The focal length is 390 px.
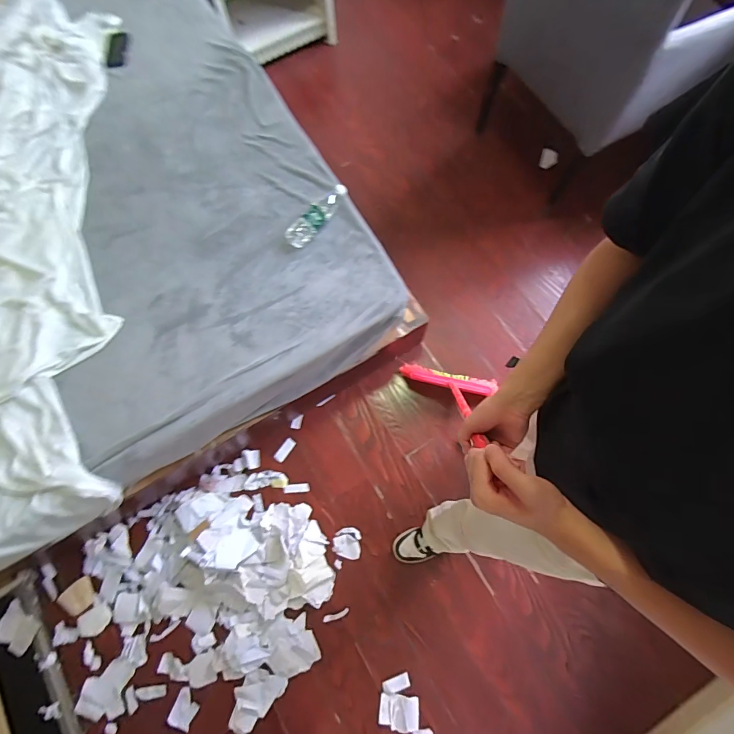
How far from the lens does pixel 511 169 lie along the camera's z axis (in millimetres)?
1665

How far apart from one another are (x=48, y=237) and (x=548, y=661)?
6.564 feet

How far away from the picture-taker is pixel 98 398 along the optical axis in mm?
1042

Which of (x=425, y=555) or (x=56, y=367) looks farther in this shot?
(x=425, y=555)

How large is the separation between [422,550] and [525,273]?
118.2cm

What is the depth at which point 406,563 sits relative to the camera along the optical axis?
1.276 metres

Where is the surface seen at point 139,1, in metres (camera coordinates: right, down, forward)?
(-0.819, -1.317, 1.414)

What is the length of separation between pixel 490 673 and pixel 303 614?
0.603 metres

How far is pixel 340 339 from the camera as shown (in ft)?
3.507

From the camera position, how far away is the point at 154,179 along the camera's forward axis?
1.253 metres

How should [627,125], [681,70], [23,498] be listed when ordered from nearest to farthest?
1. [23,498]
2. [681,70]
3. [627,125]

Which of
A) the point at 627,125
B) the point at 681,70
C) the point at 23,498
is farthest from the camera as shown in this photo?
the point at 627,125

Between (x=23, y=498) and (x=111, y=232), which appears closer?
(x=23, y=498)

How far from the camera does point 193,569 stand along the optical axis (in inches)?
50.54

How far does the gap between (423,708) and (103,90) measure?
88.34 inches

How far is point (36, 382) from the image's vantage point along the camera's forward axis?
3.481ft

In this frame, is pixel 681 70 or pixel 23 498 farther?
pixel 681 70

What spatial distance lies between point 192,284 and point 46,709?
1.391m

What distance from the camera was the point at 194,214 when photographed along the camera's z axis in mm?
1213

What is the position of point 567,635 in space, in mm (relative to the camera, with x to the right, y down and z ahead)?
(623, 834, 1219)

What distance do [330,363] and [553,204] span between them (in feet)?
3.784

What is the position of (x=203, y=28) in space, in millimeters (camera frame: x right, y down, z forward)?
(-586, -1217, 1408)

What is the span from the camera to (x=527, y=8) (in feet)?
3.430
